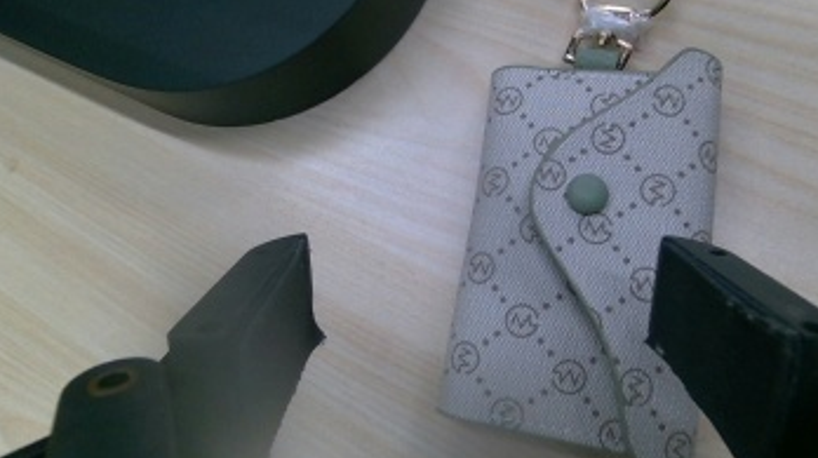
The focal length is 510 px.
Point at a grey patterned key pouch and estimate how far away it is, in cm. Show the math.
Pixel: (600, 135)
Edges: (477, 189), (710, 222)
Apparent span = √((710 − 477)² + (222 − 189)²) = 235 px
Physical span ≈ 6.0 cm
Distance from the camera = focal length × physical span / apparent span = 510 × 6.0 / 235 = 13.0 cm
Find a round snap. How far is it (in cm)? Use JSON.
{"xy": [588, 193], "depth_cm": 12.8}
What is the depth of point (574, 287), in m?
0.124
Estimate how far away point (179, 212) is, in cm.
18.4
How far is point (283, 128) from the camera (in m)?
0.182
